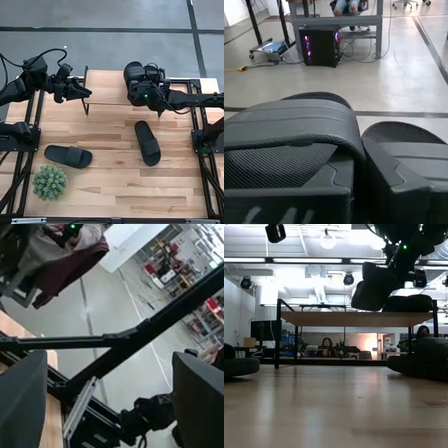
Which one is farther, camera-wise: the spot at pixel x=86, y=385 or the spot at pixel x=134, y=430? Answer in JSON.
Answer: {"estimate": "spot at pixel x=134, y=430"}
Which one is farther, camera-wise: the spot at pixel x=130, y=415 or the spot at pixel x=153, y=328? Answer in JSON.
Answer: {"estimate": "spot at pixel x=130, y=415"}
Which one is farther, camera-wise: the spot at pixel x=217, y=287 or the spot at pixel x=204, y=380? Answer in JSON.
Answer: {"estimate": "spot at pixel x=217, y=287"}
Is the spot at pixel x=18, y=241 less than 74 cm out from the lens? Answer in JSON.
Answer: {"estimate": true}
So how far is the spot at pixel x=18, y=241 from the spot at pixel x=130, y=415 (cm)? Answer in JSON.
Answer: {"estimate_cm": 75.8}
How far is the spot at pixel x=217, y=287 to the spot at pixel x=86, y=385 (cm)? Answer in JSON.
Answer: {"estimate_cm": 36.9}
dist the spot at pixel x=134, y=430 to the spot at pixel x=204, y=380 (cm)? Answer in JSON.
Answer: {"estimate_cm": 94.6}
